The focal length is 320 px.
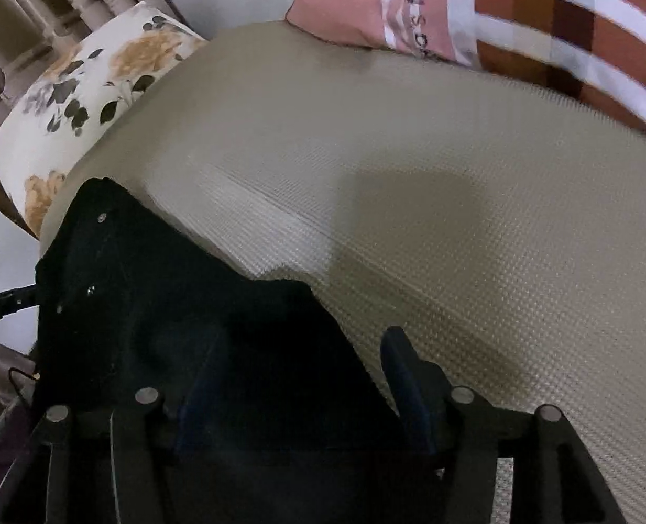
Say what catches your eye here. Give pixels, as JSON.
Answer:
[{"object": "jeans", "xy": [178, 302]}]

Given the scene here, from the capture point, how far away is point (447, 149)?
171mm

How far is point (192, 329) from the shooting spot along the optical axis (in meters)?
0.164

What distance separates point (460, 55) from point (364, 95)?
3.34 inches

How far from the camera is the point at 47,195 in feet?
1.548

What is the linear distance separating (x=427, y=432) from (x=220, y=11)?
76.5 cm

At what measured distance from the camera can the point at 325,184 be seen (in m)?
0.187

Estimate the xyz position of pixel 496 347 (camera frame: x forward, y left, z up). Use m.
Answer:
(0.116, -0.072, -0.036)

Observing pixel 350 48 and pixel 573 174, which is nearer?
pixel 573 174

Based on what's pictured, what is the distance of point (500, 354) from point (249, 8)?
0.638m

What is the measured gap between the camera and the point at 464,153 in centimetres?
16.5

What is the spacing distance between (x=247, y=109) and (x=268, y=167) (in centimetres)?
10.3

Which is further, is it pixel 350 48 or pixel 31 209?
pixel 31 209

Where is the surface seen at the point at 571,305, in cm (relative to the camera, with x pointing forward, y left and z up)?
(10.9, -11.1, -2.1)

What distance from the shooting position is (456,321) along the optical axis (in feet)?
0.415

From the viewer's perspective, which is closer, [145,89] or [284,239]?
[284,239]

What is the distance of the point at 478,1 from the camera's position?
13.9 centimetres

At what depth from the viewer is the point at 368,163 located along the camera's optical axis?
18.5 cm
